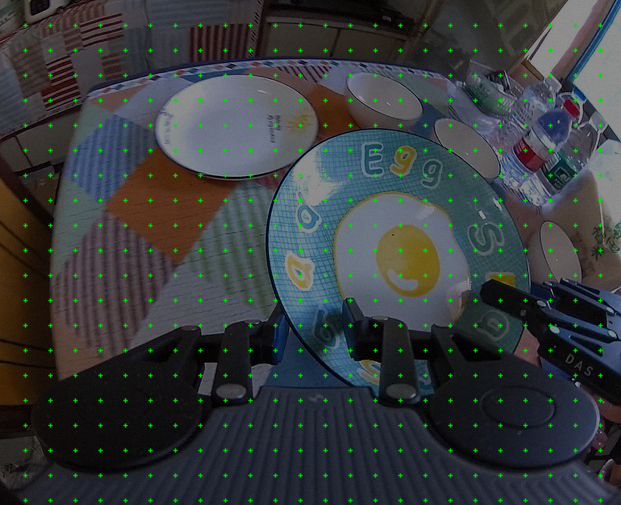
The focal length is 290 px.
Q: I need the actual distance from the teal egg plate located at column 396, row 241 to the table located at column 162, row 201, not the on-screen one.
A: The actual distance between the teal egg plate located at column 396, row 241 and the table located at column 162, row 201 is close to 0.249 metres.
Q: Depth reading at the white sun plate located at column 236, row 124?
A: From the look of it, the white sun plate located at column 236, row 124 is 0.364 metres from the camera.
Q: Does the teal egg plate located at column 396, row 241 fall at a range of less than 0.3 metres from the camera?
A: yep
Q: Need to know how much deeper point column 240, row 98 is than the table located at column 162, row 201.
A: With the table located at column 162, row 201 set to zero depth, point column 240, row 98 sits at 0.085 metres.
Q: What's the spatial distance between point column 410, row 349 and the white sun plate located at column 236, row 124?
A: A straight line from point column 410, row 349 to the white sun plate located at column 236, row 124 would be 0.366 metres long.
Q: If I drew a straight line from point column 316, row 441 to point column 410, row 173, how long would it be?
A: Straight-line distance, point column 316, row 441 to point column 410, row 173: 0.202 metres.
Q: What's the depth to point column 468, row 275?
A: From the viewpoint of this photo, point column 468, row 275 is 0.194 metres away.
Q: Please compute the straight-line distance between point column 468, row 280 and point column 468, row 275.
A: The estimated distance from point column 468, row 275 to point column 468, row 280 is 0.004 metres.
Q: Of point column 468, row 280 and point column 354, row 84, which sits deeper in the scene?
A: When point column 468, row 280 and point column 354, row 84 are compared by camera distance, the farther is point column 354, row 84.
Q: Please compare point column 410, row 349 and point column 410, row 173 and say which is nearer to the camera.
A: Between point column 410, row 349 and point column 410, row 173, the lens is nearest to point column 410, row 349.
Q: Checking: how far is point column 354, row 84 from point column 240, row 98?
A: Point column 240, row 98 lies at a distance from point column 354, row 84 of about 0.173 metres.
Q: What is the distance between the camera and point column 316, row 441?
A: In this image, the depth of point column 316, row 441 is roughly 0.046 metres.
